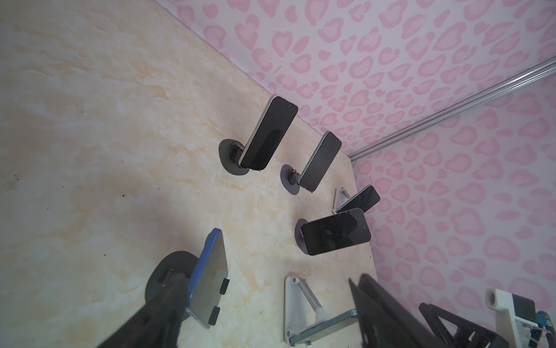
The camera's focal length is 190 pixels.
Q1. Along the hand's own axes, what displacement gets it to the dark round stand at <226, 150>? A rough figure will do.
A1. left: 9 centimeters, down: 6 centimeters and forward: 35 centimeters

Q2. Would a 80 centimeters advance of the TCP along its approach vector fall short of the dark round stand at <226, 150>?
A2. no

